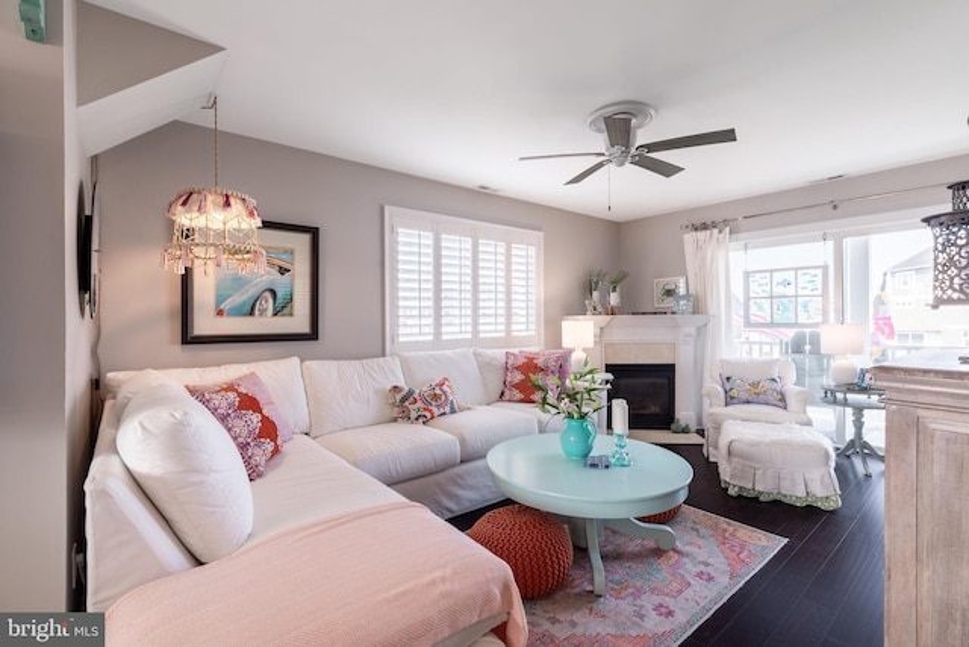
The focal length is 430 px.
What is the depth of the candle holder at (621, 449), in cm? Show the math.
Edges: (616, 432), (621, 467)
True size: about 19.6 cm
Size in pixels = sqrt((621 - 616)^2 + (467 - 432)^2) = 35 px
Distance from the camera = focal length * true size / size in pixels = 430 * 19.6 / 35 = 240.8 cm
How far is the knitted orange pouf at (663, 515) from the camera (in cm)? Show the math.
Edges: (637, 519), (681, 506)
True size: about 28.5 cm
Size in pixels = sqrt((681 - 637)^2 + (519 - 506)^2) = 46 px
Distance from the camera = focal length * true size / size in pixels = 430 * 28.5 / 46 = 266.4 cm
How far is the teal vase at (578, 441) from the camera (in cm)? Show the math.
Edges: (578, 418), (579, 460)
True size: about 23.2 cm
Size in pixels = sqrt((579 - 578)^2 + (460 - 418)^2) = 42 px
Distance from the camera = focal length * true size / size in pixels = 430 * 23.2 / 42 = 237.5 cm
